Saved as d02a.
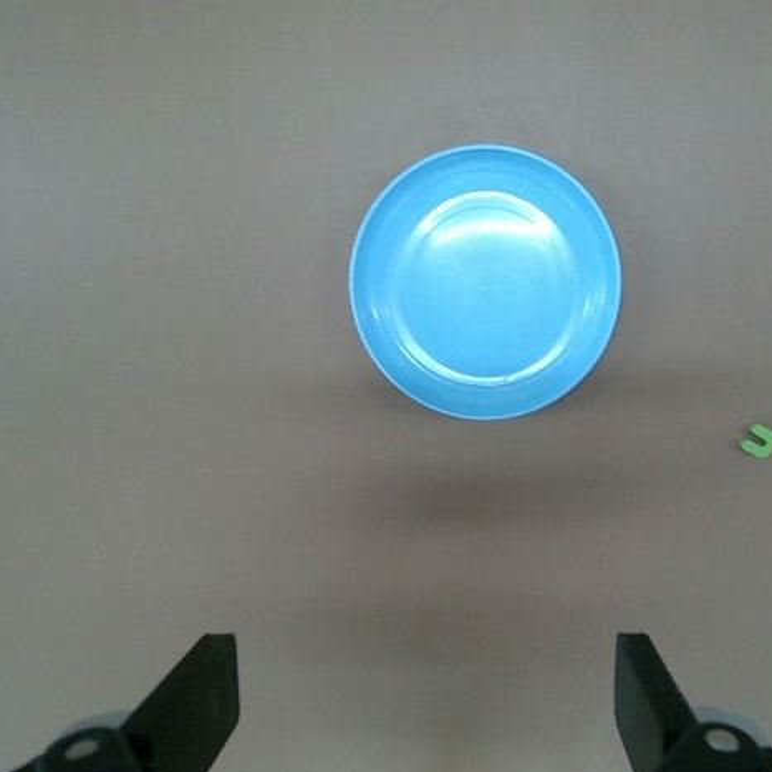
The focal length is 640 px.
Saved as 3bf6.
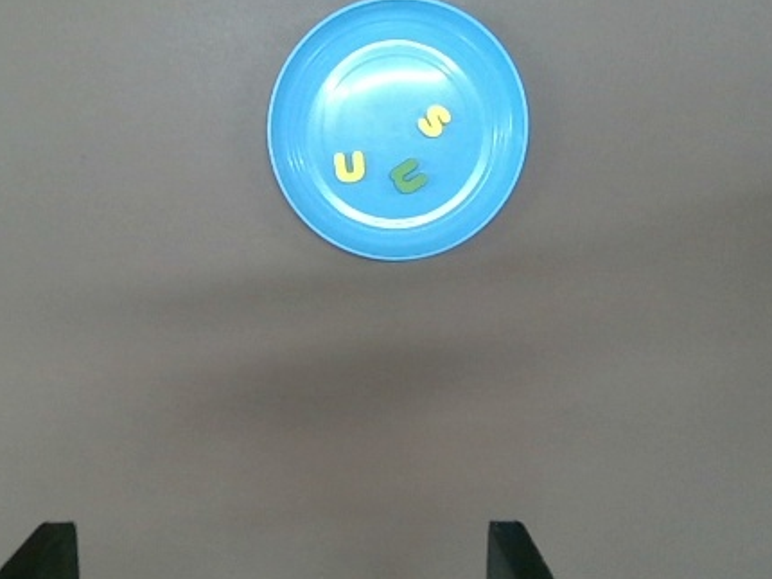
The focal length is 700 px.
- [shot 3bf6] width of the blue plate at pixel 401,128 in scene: 19.8 cm
